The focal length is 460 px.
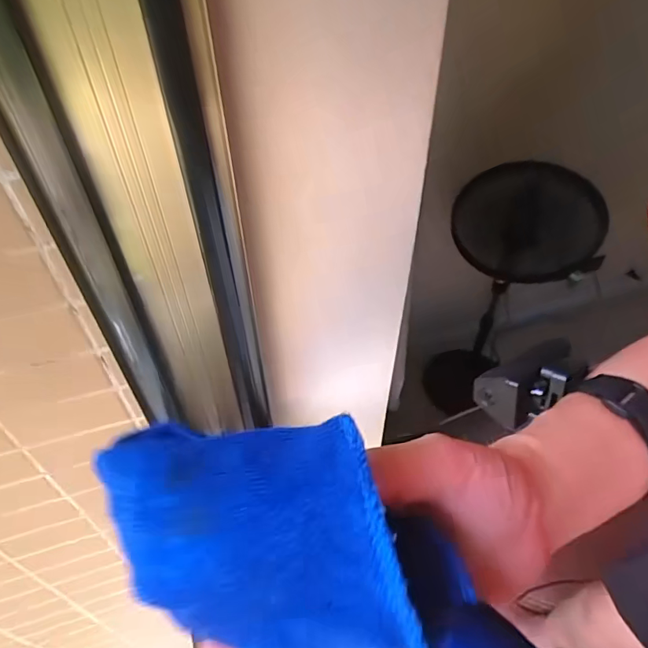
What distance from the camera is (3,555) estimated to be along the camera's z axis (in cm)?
54.9

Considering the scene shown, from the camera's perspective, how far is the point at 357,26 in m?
0.358

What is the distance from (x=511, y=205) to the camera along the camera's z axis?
133.7 centimetres

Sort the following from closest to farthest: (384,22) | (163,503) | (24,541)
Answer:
1. (163,503)
2. (384,22)
3. (24,541)

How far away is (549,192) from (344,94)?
1083 millimetres

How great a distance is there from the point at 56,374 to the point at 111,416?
74 mm

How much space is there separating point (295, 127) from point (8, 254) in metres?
0.312

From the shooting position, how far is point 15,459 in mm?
435

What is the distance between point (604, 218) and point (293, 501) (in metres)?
1.586

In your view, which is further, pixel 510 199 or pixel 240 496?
pixel 510 199

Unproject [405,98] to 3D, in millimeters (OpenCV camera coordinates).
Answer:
(87, -241, 490)

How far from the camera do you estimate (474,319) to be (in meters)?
2.255

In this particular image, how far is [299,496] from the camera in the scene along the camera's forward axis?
0.118 m

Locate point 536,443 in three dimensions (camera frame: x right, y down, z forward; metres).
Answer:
(0.095, 0.054, 0.206)

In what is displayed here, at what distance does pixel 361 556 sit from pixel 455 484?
0.057 metres

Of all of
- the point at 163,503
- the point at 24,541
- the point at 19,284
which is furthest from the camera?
the point at 24,541

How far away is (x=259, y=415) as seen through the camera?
44.9 cm

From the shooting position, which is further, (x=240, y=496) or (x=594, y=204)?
(x=594, y=204)

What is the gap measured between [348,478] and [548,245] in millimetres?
1518

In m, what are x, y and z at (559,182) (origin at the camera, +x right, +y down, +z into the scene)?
(0.670, -0.403, 1.309)

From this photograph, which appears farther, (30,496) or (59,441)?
(30,496)

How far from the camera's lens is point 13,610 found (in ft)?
2.147

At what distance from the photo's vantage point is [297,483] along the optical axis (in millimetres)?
120
